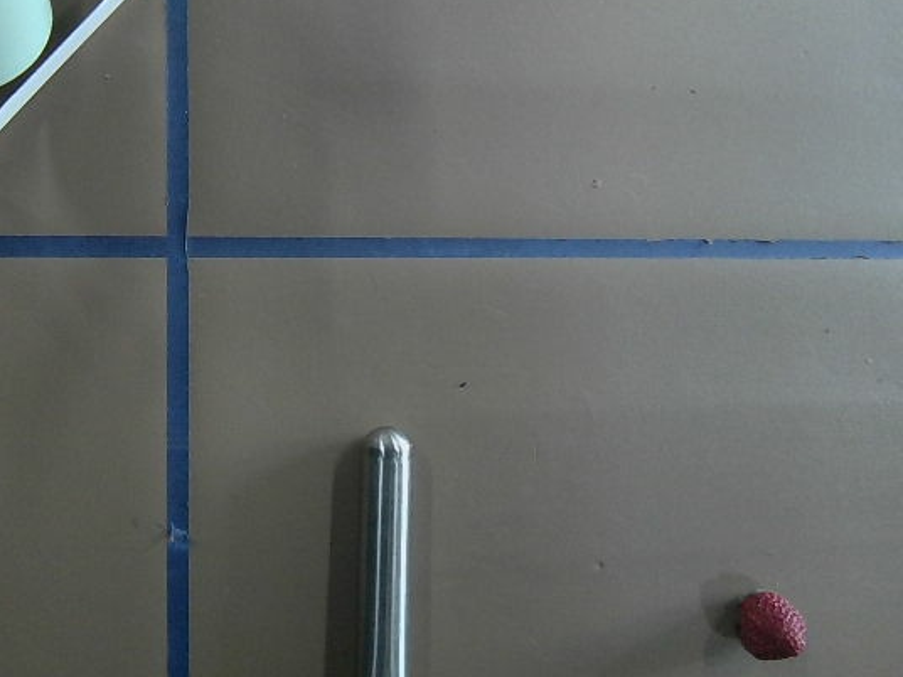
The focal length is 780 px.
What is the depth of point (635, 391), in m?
0.39
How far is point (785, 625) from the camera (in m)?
0.38
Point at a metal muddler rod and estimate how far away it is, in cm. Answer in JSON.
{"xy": [388, 450], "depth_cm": 36.1}
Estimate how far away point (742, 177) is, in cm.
40.4
